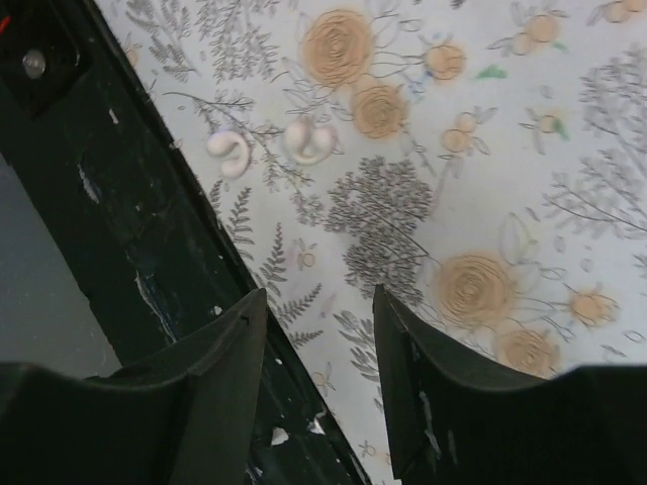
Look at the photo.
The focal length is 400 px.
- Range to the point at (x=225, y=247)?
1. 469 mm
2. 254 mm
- 2
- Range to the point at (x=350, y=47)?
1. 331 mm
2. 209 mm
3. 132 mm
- 2
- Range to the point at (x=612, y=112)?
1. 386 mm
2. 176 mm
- 2
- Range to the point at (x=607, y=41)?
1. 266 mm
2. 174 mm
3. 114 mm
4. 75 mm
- 2
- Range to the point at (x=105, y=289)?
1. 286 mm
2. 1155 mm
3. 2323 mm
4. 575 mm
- 1
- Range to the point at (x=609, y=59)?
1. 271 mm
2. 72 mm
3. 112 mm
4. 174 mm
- 4
